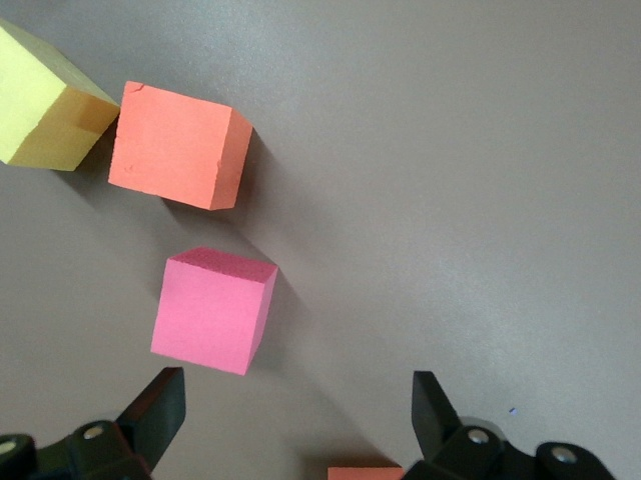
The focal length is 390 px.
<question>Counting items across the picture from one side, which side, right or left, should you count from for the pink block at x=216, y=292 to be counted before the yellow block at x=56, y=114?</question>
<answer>right</answer>
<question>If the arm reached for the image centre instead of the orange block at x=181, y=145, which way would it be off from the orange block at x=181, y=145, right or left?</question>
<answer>right</answer>
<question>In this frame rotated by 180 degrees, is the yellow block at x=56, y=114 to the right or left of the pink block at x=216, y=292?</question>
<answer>right</answer>
